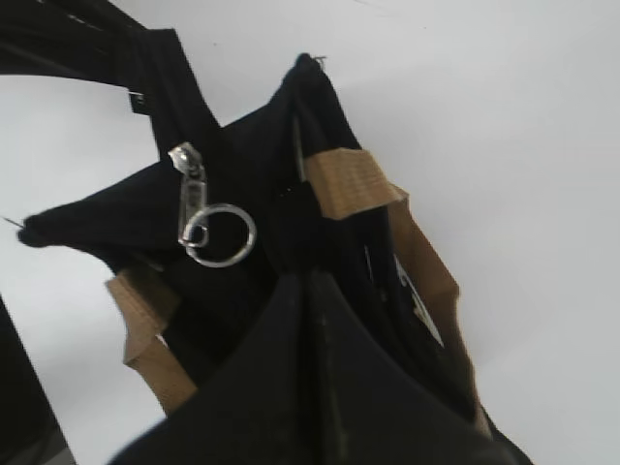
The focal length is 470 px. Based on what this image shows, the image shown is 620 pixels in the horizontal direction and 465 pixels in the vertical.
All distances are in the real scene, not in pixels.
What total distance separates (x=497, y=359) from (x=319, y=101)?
0.917 feet

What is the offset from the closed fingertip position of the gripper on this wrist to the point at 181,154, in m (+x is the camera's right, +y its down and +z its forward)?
(-0.045, -0.047, 0.048)

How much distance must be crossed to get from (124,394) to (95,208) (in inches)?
8.88

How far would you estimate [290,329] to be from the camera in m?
0.090

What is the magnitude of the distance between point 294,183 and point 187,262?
0.179 ft

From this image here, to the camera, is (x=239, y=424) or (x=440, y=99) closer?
(x=239, y=424)

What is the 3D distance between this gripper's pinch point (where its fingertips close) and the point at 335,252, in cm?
8.2

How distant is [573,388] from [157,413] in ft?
1.065

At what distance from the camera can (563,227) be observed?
382 mm

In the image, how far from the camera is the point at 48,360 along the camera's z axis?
350 mm

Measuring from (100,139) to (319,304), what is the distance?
0.305m

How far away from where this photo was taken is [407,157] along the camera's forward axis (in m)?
0.371

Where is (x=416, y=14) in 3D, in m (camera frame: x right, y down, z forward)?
(0.080, -0.155, 0.370)

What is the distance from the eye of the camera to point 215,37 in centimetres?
35.7

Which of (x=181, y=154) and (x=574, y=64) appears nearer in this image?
(x=181, y=154)

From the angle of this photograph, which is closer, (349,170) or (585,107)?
(349,170)

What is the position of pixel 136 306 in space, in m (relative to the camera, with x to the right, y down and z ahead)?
(-0.067, 0.035, 0.182)

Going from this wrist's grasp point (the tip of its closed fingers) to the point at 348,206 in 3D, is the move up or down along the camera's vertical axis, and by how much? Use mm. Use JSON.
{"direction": "up", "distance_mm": 29}

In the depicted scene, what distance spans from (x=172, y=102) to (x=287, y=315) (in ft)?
0.353

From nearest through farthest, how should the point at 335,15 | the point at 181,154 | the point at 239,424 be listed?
1. the point at 239,424
2. the point at 181,154
3. the point at 335,15

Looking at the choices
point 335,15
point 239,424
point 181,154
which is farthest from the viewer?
point 335,15

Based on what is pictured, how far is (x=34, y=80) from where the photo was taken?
34.4 cm

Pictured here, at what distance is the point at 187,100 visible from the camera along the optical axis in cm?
17.4

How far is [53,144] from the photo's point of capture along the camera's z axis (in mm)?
347

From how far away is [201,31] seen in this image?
0.355 m

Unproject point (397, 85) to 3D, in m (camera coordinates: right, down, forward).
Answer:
(0.066, -0.100, 0.370)

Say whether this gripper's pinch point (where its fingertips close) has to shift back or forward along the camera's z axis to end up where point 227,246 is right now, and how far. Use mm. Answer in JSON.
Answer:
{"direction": "forward", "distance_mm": 62}
